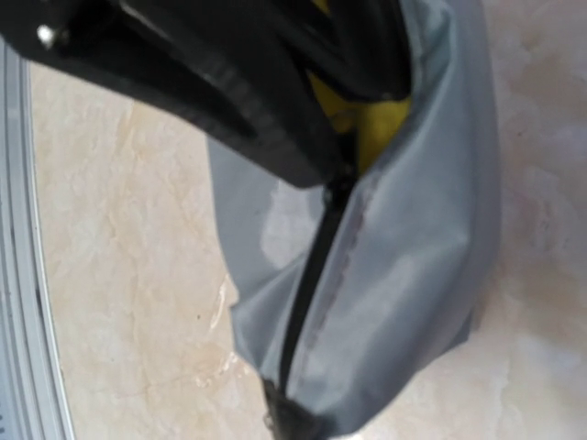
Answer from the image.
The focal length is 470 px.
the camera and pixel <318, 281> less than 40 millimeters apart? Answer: nope
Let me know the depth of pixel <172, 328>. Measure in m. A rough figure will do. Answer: It's roughly 0.25 meters from the lens.
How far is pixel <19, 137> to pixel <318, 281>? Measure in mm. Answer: About 380 millimeters, straight-line.
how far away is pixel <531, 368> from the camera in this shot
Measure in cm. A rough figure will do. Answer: Close to 16 centimeters.
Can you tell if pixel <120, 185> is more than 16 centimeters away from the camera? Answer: yep
